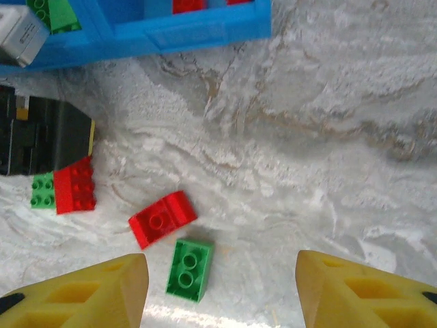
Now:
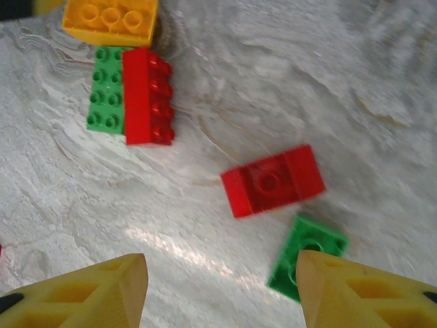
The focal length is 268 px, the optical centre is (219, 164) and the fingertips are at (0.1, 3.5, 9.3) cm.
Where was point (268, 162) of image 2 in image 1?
[154, 207]
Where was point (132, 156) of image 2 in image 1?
[68, 222]
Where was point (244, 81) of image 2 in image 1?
[138, 156]
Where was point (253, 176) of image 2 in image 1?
[148, 219]
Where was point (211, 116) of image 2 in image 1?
[120, 183]
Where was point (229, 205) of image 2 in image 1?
[137, 242]
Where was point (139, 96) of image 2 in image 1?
[64, 180]
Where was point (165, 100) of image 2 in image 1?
[85, 178]
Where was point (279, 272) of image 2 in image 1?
[171, 280]
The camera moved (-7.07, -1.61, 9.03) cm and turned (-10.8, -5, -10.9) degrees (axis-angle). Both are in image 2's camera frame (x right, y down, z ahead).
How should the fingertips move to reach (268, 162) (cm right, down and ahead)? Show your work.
In image 1: (154, 207)
Lens distortion: small
Corrected for the turn = (154, 207) rotated by (10.8, 5, 10.9) degrees = (177, 146)
Disparity in x = 177 − 268 = -91 px
Pixels from centre = 177 − 219 = -42 px
Depth = (focal length × move right − pixels from centre × move ahead) / disparity = (268 × (-7.07) − (-42) × 9.03) / (-91) = (-1894.76 − (-379.26)) / (-91) = -1515.5 / (-91) = 16.7 cm
Right of the camera = (x − centre x) × depth / focal length = (268 − 219) × 16.7 / 268 = 3.1 cm
Down from the camera = (y − centre y) × depth / focal length = (162 − 164) × 16.7 / 268 = -0.1 cm
From the fingertips = (right, down, depth) − fingertips = (3.1, -0.1, 16.7) − (0.1, 3.5, 9.3) = (3.0, -3.6, 7.4) cm
If I closed now, would that point be between the fingertips? no
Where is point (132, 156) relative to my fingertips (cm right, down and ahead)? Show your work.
In image 1: (68, 222)
Lens distortion: small
Corrected for the turn = (68, 222) rotated by (10.8, 5, 10.9) degrees = (96, 144)
Disparity in x = 96 − 132 = -36 px
Pixels from centre = 96 − 219 = -123 px
Depth = (focal length × move right − pixels from centre × move ahead) / disparity = (268 × (-7.07) − (-123) × 9.03) / (-36) = (-1894.76 − (-1110.69)) / (-36) = -784.07 / (-36) = 21.8 cm
Right of the camera = (x − centre x) × depth / focal length = (132 − 219) × 21.8 / 268 = -7.1 cm
Down from the camera = (y − centre y) × depth / focal length = (156 − 164) × 21.8 / 268 = -0.7 cm
From the fingertips = (right, down, depth) − fingertips = (-7.1, -0.7, 21.8) − (0.1, 3.5, 9.3) = (-7.2, -4.2, 12.5) cm
If I closed now, would that point be between the fingertips? no
